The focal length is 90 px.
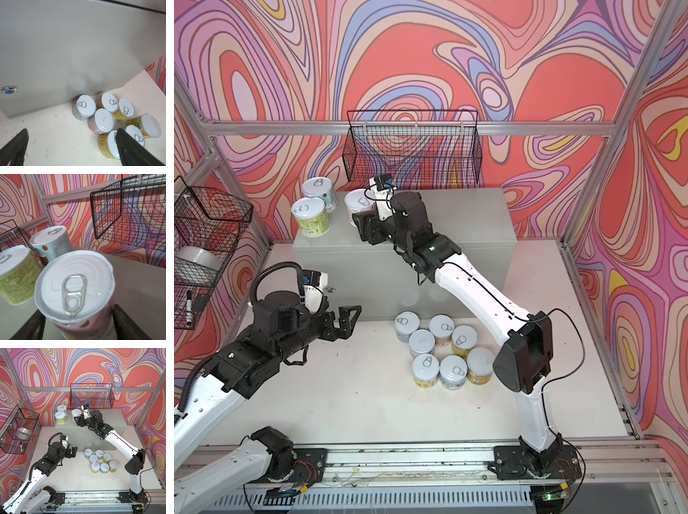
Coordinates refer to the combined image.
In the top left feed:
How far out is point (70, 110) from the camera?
370mm

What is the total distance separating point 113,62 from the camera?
254 millimetres

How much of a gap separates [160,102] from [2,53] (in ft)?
2.413

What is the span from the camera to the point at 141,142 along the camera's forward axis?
34.8 centimetres

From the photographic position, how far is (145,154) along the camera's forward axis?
0.068 meters

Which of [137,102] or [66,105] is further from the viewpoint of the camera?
[137,102]

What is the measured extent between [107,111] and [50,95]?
217mm

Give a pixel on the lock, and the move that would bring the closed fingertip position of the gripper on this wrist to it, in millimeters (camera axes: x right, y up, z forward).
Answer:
[8, 90], offset (-131, 37, 69)

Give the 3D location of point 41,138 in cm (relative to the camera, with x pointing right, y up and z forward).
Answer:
(-13.5, -16.9, 28.9)

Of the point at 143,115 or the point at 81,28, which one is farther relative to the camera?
the point at 143,115

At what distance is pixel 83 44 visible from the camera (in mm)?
153

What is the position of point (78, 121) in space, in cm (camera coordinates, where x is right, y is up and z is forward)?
(-1.7, -14.0, 36.2)

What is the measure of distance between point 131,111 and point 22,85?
0.402 meters

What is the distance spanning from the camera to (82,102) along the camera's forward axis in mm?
340

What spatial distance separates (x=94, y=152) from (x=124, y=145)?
0.300m

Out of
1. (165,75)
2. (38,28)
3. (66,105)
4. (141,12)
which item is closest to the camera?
(38,28)

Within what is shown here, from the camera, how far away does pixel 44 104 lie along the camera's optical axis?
300 mm

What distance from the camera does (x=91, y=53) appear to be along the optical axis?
18.3 cm
